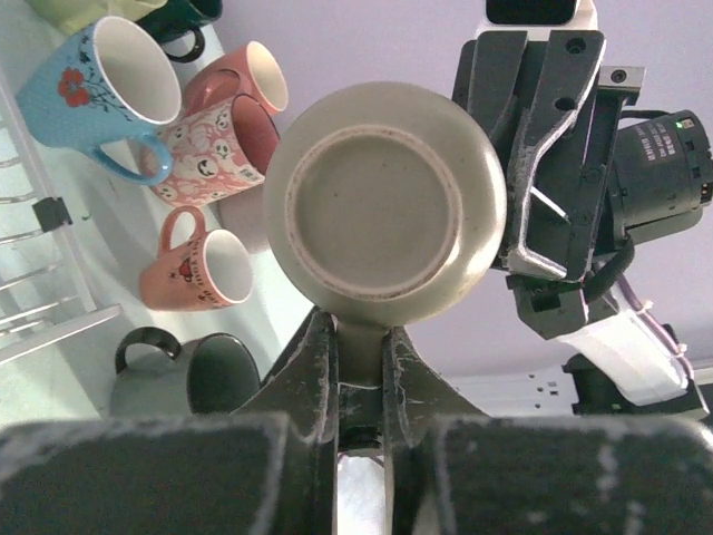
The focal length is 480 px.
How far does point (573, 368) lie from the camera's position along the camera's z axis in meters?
0.508

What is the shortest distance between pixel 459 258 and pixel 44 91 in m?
0.380

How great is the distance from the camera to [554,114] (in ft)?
0.574

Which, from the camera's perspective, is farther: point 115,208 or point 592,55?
point 115,208

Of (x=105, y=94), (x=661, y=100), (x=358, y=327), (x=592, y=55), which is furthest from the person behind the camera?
(x=661, y=100)

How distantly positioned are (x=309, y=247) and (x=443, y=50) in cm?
64.3

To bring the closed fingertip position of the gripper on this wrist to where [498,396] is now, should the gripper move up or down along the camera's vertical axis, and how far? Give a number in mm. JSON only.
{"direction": "down", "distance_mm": 121}

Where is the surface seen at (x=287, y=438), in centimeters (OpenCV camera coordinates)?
(-0.5, 1.3, 3.5)

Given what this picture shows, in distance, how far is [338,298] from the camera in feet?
0.369

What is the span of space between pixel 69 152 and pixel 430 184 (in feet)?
1.367

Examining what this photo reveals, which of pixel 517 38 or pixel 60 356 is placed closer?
pixel 517 38

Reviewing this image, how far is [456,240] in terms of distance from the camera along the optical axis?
11.0 cm

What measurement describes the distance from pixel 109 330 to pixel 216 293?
0.310 feet

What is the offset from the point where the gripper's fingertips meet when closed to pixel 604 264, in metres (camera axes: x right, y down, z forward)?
(0.158, -0.020, 0.157)

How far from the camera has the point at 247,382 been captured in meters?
0.428

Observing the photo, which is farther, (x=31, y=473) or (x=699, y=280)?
(x=699, y=280)

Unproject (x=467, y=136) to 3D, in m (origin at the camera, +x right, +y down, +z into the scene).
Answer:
(0.025, -0.030, 0.108)

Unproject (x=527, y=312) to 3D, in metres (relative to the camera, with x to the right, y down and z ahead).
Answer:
(0.117, 0.031, 0.321)

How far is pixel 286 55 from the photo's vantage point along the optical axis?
72.1cm

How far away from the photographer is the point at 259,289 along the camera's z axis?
0.626 meters

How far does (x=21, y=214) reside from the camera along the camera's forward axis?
36.8 centimetres

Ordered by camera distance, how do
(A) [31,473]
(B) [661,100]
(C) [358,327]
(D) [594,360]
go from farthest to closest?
(B) [661,100], (D) [594,360], (C) [358,327], (A) [31,473]

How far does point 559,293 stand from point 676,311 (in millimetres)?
577

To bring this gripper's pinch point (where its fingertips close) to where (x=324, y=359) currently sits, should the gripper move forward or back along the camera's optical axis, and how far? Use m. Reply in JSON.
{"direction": "back", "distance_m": 0.047}

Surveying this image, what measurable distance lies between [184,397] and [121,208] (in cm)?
20.5

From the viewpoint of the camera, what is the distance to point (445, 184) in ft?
0.354

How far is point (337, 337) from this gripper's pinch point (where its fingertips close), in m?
0.033
